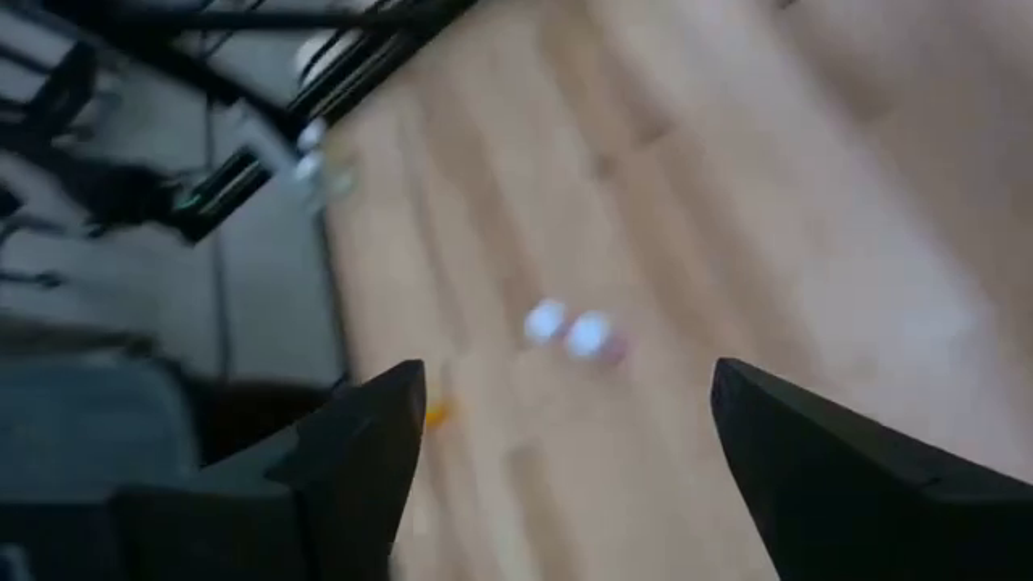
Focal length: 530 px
The white cap seen at (589, 330) is approximately 0.027 m in width.
Seen from the camera, the white cap seen at (589, 330) lies at a depth of 0.371 m.
